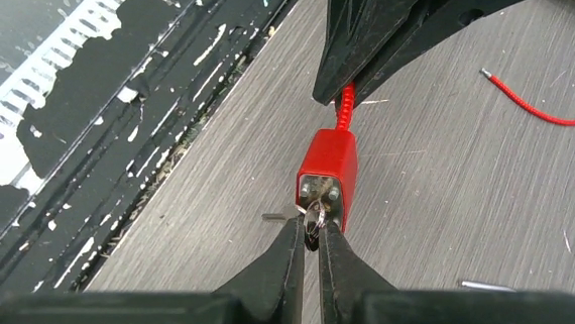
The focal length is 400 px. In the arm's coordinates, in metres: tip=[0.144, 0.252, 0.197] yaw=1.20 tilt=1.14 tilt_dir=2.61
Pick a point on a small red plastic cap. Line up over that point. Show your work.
Small red plastic cap: pixel (330, 156)
Spot straight below the gripper: (238, 253)
Gap right in the picture: about 0.002 m
Gap up in the picture: about 0.024 m
Picture right, in the arm's axes = (cos(yaw), sin(yaw)) = (cos(1.20), sin(1.20)) = (0.362, 0.932)
Picture up, in the arm's axes = (-sin(yaw), cos(yaw)) = (-0.932, 0.362)
Move = gap right * picture right + gap up * picture up = 0.002 * (0.362, 0.932) + 0.024 * (-0.932, 0.362) = (-0.022, 0.011) m
Goal = tip + move = (0.144, 0.252) + (-0.022, 0.011) = (0.122, 0.263) m
Length of the move = sqrt((-0.022)^2 + 0.011^2) = 0.025 m
Lined up before the move (within 0.02 m)? 0.025 >= 0.02, so no
